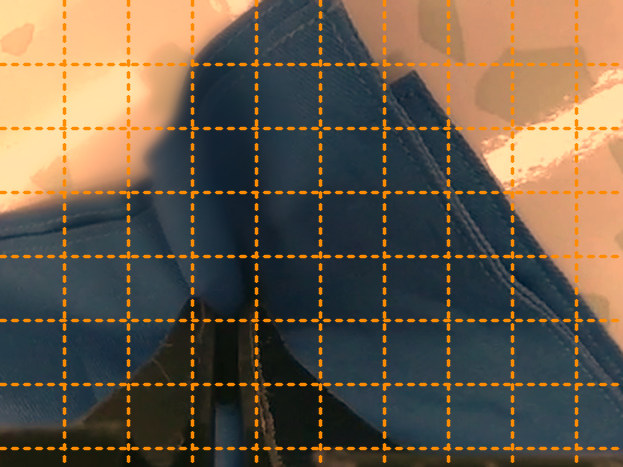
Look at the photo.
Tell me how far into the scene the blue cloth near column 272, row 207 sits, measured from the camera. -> ~0.136 m
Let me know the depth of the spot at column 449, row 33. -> ~0.124 m
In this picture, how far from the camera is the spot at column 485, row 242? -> ~0.132 m
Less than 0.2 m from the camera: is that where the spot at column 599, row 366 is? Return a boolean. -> true
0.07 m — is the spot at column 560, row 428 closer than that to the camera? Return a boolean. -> false
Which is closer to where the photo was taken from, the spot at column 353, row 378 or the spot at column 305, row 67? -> the spot at column 305, row 67
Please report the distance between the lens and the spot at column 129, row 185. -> ~0.140 m
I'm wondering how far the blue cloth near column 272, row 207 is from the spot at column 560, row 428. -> ~0.078 m
